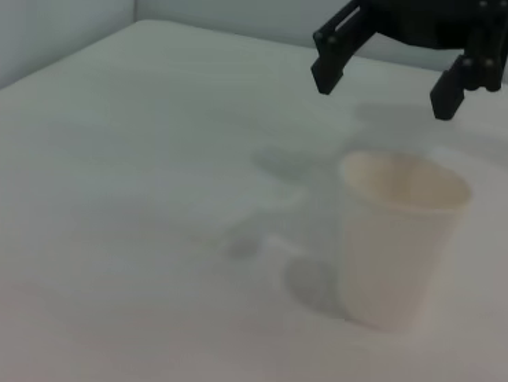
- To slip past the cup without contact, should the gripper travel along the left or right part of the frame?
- Left.
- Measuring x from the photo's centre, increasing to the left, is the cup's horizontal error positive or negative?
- Negative.
